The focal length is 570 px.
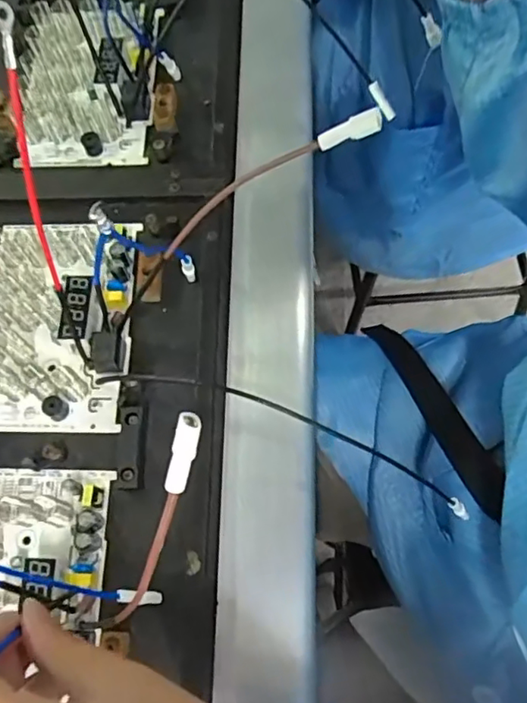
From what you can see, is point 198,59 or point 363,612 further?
point 363,612

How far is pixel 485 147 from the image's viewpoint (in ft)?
1.12

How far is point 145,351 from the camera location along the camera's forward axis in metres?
0.33

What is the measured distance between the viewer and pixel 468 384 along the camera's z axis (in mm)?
442

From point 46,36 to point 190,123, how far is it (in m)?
0.12

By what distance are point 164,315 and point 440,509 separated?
0.776ft

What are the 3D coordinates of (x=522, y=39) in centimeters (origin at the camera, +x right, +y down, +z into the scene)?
(11.6, -13.9, 27.8)

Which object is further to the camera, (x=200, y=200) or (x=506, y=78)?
(x=200, y=200)

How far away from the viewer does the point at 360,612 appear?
1.556 ft

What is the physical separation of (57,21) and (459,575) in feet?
1.56

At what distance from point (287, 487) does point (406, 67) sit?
52.9cm

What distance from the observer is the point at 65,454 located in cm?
30.6

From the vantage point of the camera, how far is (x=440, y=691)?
40.7cm

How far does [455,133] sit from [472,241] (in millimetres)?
246

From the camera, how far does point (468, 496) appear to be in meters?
0.39

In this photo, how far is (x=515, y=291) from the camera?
1030 millimetres

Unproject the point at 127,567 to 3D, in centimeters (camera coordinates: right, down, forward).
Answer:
(-7.1, 11.3, 28.6)

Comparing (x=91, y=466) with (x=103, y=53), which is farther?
(x=103, y=53)

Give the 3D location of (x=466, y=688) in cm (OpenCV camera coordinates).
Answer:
(14.2, 23.5, 38.0)

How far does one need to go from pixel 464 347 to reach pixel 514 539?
227 mm

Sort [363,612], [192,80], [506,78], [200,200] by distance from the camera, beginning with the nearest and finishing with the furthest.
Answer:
[506,78] < [200,200] < [192,80] < [363,612]

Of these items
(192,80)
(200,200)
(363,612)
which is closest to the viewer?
(200,200)

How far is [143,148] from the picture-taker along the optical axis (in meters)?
0.39
